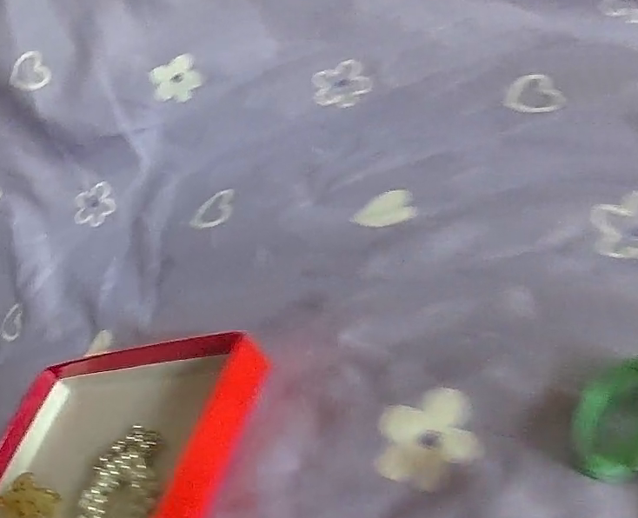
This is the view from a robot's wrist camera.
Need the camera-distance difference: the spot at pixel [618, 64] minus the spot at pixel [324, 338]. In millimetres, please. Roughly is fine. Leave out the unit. 54
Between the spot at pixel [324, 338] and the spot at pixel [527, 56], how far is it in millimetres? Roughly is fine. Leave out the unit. 266
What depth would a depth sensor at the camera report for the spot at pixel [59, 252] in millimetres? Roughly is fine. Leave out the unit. 465
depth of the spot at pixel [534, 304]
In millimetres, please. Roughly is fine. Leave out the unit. 221
